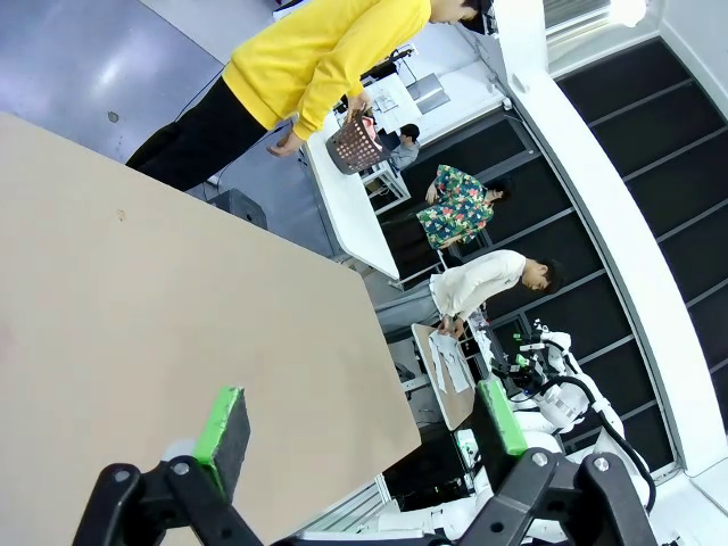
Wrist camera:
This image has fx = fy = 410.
10 in of clearance, enough for the basket? Return JSON.
Answer:
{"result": true}
Identify whichever of the basket and the cloth seen at (x=309, y=59) lies farther from the camera. Return JSON.
Answer:
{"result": "basket"}
Report the depth value at the yellow sleeve seen at (x=390, y=22). Use inches. Return JSON.
Answer:
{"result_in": 39.1}
